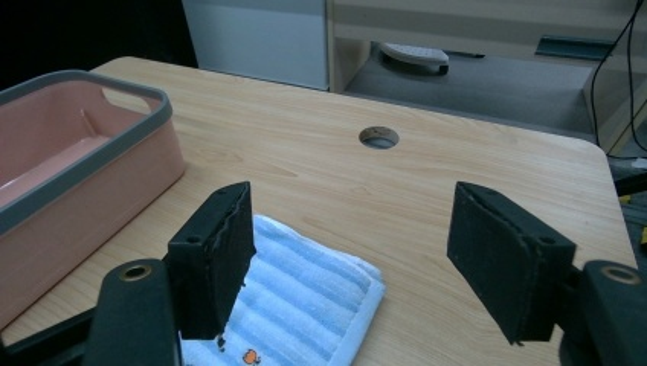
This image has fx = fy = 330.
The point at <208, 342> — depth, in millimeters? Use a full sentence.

The estimated depth of the point at <208, 342> from the camera is 220 millimeters.

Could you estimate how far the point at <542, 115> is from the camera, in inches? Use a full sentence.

The distance between the lens and the point at <542, 115> is 57.9 inches.

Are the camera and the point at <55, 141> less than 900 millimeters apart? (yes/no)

yes

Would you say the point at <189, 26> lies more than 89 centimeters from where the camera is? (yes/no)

yes

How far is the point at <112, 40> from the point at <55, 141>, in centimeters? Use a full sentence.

The segment joining the point at <112, 40> and the point at <55, 141> has a length of 116.8 centimeters.

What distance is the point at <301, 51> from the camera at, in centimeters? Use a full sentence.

From where the picture was taken, the point at <301, 51> is about 149.6 centimeters away.

